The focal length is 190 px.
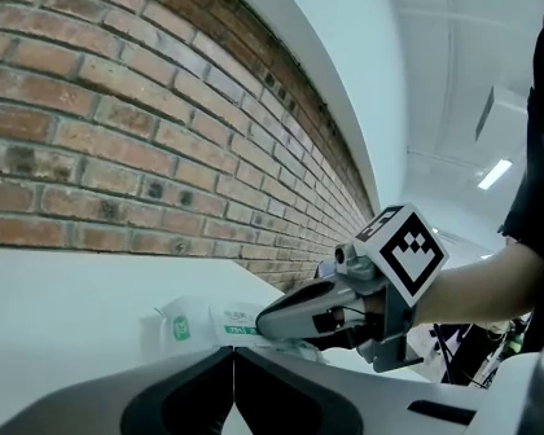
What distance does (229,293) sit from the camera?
0.379m

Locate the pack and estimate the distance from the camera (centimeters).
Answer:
[197, 321], 15.4 centimeters

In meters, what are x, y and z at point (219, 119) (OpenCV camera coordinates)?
(-0.121, -0.245, 0.462)

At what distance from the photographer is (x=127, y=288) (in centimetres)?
23.8

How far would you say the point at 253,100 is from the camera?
53.2 cm

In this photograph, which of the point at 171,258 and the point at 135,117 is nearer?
the point at 135,117

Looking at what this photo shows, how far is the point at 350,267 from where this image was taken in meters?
0.196

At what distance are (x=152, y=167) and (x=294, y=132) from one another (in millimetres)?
528

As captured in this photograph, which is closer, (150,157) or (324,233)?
(150,157)

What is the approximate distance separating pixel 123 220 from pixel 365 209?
2.213m

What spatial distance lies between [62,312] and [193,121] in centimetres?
43.2

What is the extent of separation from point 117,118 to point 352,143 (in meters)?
1.027

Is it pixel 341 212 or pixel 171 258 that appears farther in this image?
pixel 341 212

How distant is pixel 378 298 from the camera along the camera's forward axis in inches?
6.23

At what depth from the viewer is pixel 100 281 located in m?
0.217

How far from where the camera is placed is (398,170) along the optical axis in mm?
2469

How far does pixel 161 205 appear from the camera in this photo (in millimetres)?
389

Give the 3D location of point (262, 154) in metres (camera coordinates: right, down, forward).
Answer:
(-0.027, -0.196, 0.616)
